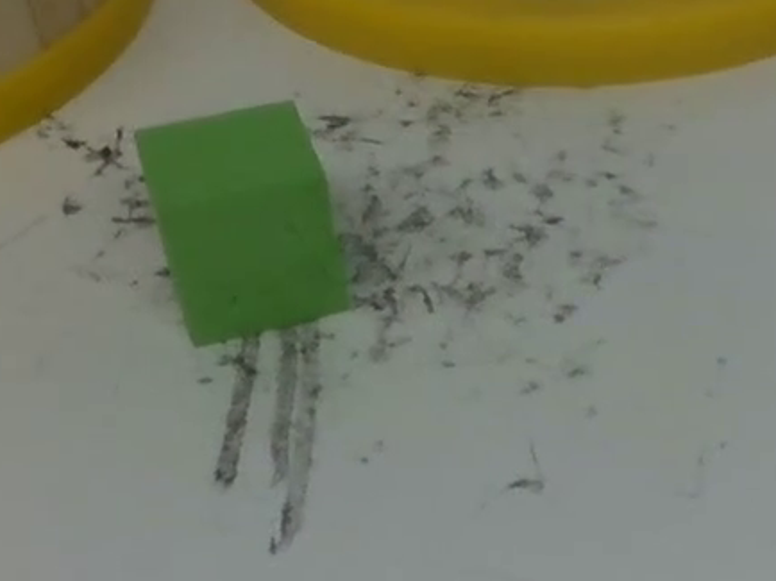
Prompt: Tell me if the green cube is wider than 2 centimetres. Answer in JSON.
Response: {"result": true}

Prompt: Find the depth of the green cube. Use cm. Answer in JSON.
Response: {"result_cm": 33.4}

